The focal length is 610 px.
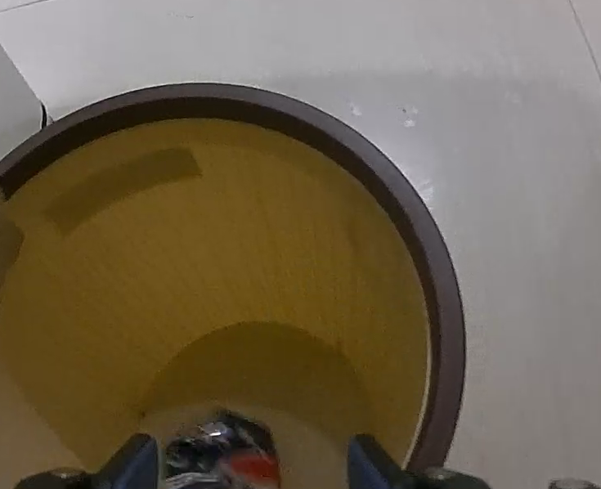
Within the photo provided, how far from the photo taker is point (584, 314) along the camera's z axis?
19.55 inches

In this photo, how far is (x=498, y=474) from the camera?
447 mm

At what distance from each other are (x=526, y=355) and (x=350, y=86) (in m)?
0.33

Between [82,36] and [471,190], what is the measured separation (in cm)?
52.6

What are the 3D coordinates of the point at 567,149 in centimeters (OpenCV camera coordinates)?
(27.2, -10.0, 57.3)

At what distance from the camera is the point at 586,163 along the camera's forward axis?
0.56 metres

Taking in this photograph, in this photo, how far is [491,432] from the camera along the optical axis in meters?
0.46

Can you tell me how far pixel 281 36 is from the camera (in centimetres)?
68.4

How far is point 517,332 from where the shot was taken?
1.634 feet

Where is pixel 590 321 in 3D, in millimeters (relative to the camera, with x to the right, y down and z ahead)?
(258, 63, 493)

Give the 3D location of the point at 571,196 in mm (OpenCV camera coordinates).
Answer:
(263, -50, 549)

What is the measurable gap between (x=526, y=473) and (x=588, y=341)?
0.13m

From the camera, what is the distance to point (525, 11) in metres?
0.67

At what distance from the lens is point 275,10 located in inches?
27.77

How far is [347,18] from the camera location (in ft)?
2.25

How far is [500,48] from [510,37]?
0.03 m
